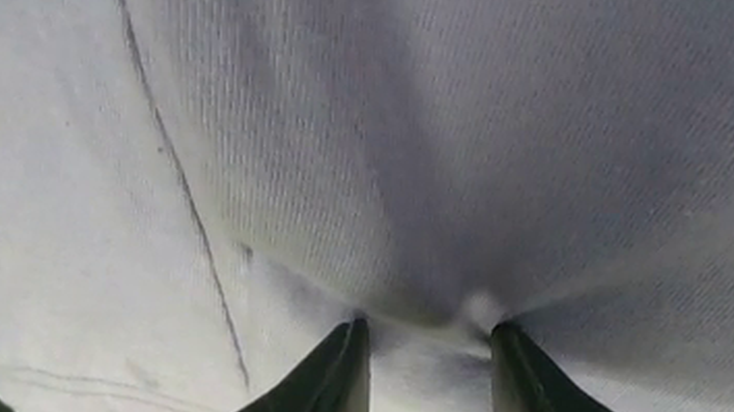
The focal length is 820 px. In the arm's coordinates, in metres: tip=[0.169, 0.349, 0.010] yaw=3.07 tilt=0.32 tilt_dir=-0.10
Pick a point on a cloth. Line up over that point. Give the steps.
Cloth: pixel (654, 48)
Spot straight below the gripper: (431, 337)
Gap right in the image ≈ 0.027 m
Gap up in the image ≈ 0.070 m
Image right, in the arm's axes = (cos(yaw), sin(yaw)) = (cos(3.07), sin(3.07)) = (-0.997, 0.072)
Image up, in the arm's axes = (-sin(yaw), cos(yaw)) = (-0.072, -0.997)
Move = gap right · image right + gap up · image up = 0.027 · (-0.997, 0.072) + 0.070 · (-0.072, -0.997) = (-0.032, -0.068) m
Goal = tip + move = (0.169, 0.349) + (-0.032, -0.068) = (0.137, 0.281) m
Length of the move = √((-0.032)² + (-0.068)²) = 0.075 m
Lined up before moving (within 0.02 m)? 0.075 ≥ 0.02, so no
